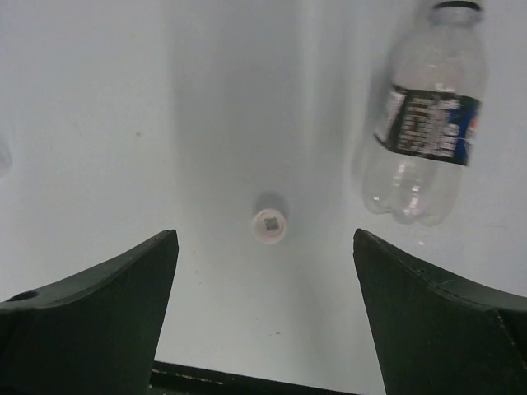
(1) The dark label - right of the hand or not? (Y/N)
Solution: Y.
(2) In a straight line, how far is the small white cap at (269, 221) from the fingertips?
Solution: 14cm.
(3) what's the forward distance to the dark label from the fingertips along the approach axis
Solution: 8cm.
